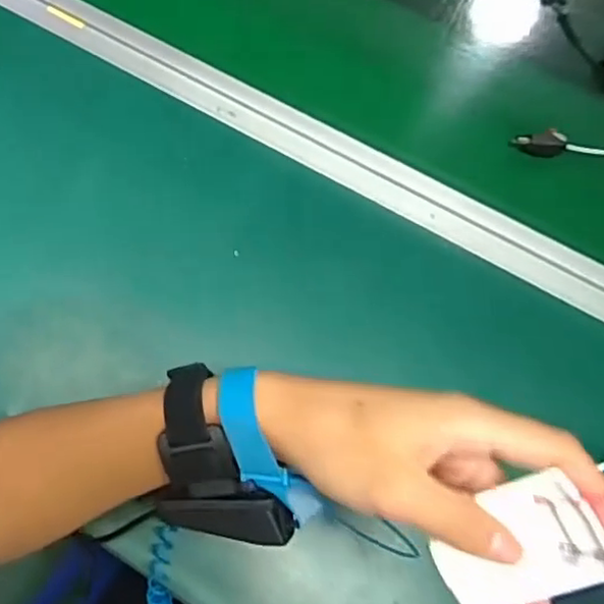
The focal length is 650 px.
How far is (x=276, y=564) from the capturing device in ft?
1.423

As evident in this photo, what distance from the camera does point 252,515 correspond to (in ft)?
1.173

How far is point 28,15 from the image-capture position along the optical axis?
1.572ft

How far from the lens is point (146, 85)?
481mm

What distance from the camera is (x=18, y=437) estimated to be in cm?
34.2

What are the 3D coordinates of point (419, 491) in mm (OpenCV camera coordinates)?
(40, 73, 299)

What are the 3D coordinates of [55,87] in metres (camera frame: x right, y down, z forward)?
(-0.199, -0.174, 0.477)

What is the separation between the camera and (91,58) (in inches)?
19.01

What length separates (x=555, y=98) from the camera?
0.641 meters

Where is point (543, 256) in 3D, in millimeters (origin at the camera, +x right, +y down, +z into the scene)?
(159, -39, 527)

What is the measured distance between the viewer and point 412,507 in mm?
297

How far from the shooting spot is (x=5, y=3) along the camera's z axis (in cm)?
47.6
